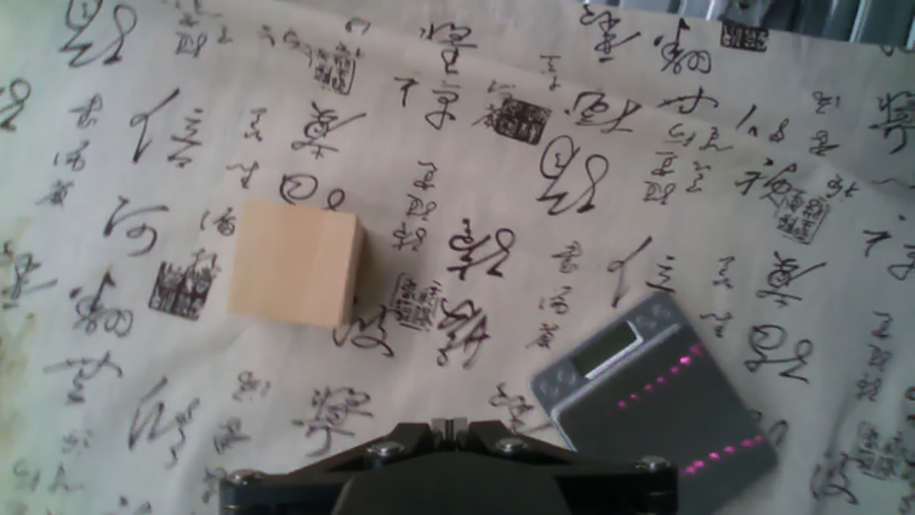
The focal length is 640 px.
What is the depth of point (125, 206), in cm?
38.7
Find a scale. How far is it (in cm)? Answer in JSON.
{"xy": [636, 395], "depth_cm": 38.6}
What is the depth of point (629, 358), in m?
0.389
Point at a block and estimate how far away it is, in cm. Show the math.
Location: (300, 242)
Edges: (234, 254), (354, 273)
Span in pixels = sqrt((354 - 234)**2 + (273 - 254)**2) = 121 px
Real span ~ 6.2 cm
Depth = focal length * real span / span in pixels = 640 * 6.2 / 121 = 32.8 cm
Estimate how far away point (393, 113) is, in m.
0.405
